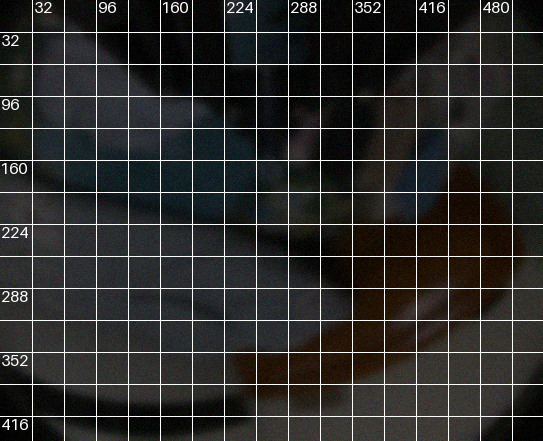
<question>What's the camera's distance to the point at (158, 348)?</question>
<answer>The point at (158, 348) sits about 1006mm away.</answer>
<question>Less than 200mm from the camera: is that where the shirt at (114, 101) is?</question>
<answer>no</answer>
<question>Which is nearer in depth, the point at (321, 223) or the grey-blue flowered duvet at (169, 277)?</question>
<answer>The grey-blue flowered duvet at (169, 277) is nearer the lens.</answer>
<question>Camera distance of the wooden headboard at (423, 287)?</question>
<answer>555mm.</answer>
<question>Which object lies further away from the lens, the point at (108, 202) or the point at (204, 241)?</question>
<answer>The point at (204, 241) is deeper.</answer>
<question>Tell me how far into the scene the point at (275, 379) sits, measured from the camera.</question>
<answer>Roughly 865mm.</answer>
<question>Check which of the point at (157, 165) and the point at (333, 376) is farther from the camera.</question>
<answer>Farther: the point at (333, 376)</answer>
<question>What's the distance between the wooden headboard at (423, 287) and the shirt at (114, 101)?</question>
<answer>Estimated: 997mm.</answer>
